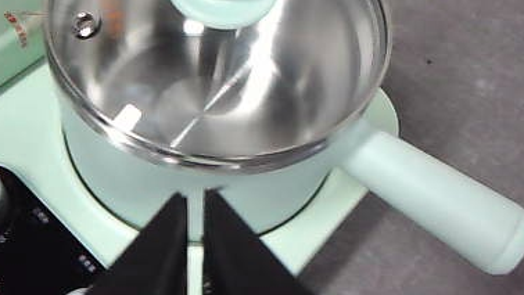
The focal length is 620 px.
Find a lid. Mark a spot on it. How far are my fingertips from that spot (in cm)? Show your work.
Where the fingertips would meet: at (197, 213), depth: about 12.3 cm
Lid: at (216, 27), depth: about 25.8 cm
Forward = object depth - fingertip depth = 25.8 - 12.3 = 13.5 cm
Right of the fingertips: about 0.9 cm
Down from the fingertips: about -4.5 cm
Total distance = sqrt(forward^2 + right^2 + down^2) = sqrt(13.5^2 + 0.9^2 + (-4.5)^2) = 14.3 cm
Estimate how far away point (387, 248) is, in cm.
37.6
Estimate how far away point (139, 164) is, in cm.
25.4
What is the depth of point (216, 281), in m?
0.098
